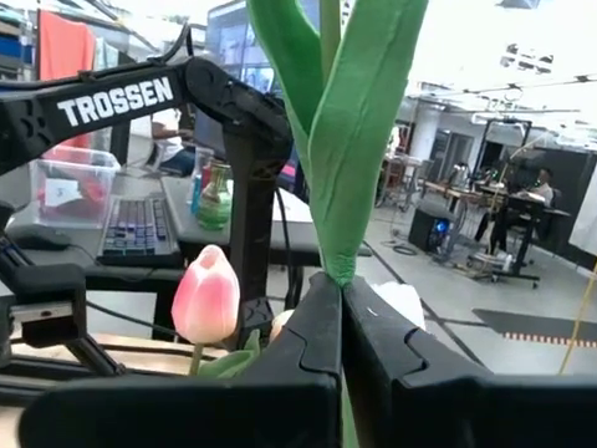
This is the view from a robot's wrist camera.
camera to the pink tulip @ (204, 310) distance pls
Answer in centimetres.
About 17.8 centimeters from the camera.
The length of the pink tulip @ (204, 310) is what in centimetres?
Around 4.6 centimeters long.
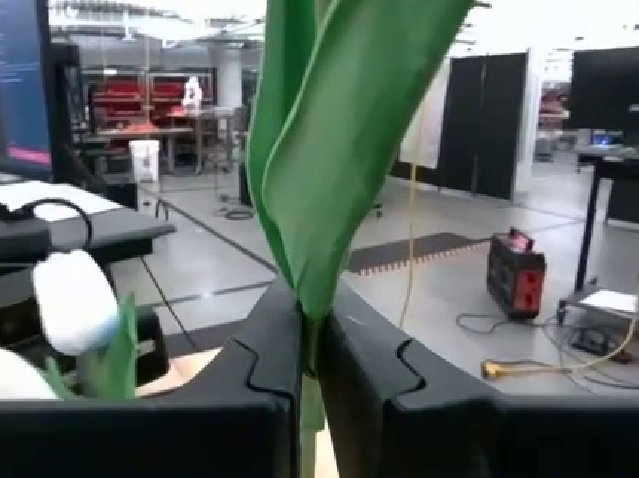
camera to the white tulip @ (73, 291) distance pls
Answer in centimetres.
About 20.6 centimeters from the camera.
